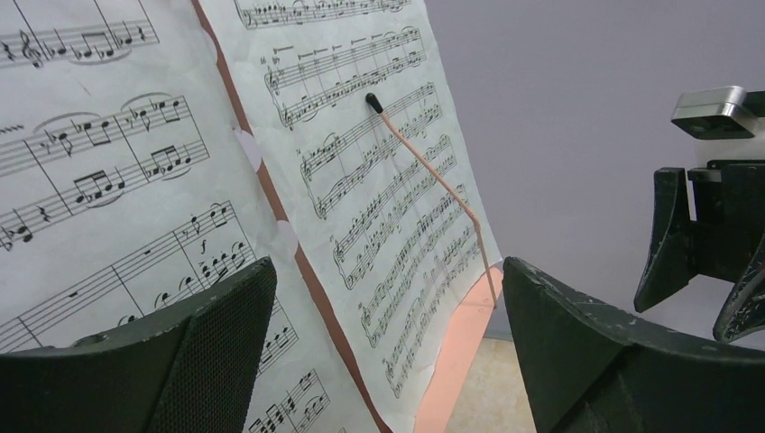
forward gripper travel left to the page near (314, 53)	10.9 cm
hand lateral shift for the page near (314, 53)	left 3.8 cm
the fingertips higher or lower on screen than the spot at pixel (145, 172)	lower
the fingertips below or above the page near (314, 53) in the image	below
